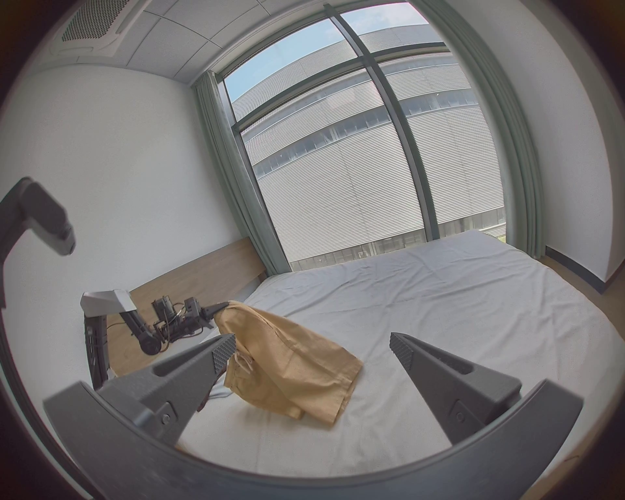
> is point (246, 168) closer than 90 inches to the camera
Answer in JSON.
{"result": true}
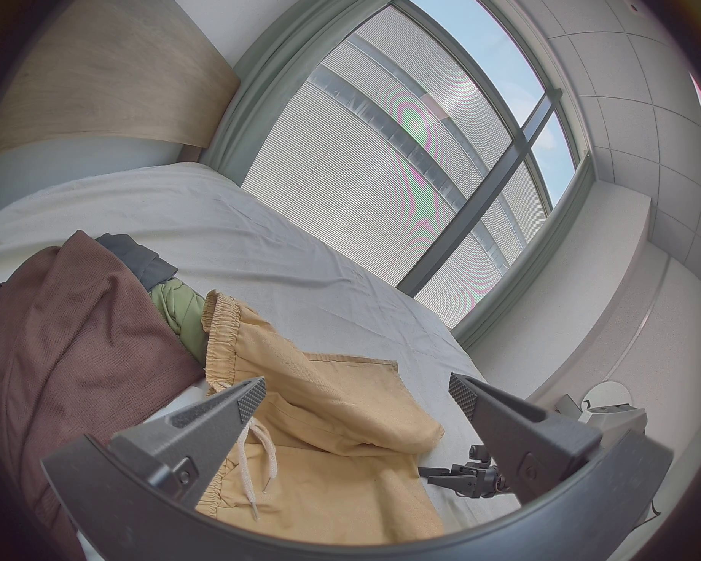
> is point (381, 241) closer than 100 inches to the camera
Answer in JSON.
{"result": true}
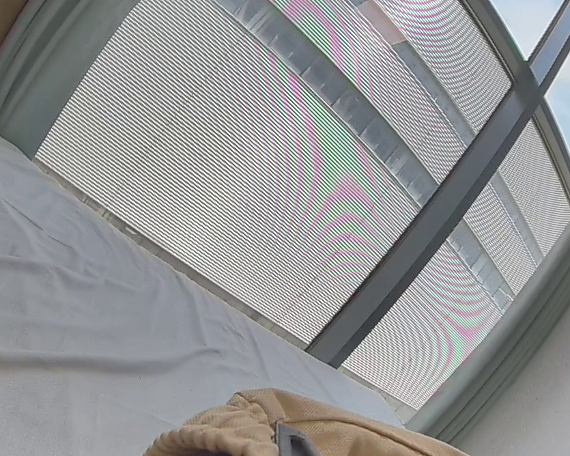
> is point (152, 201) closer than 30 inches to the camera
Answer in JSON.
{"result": false}
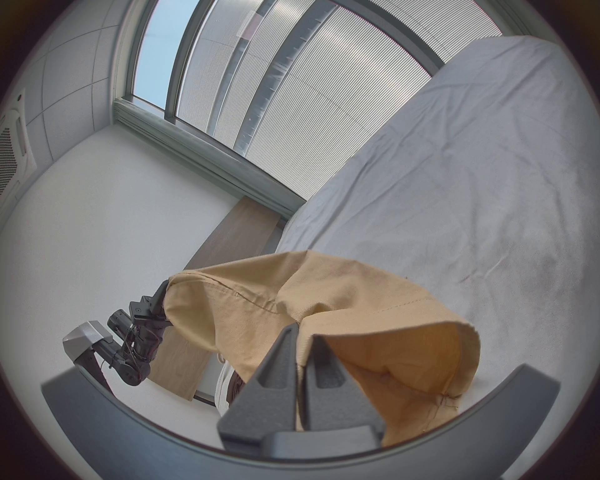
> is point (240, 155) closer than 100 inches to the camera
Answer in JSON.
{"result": true}
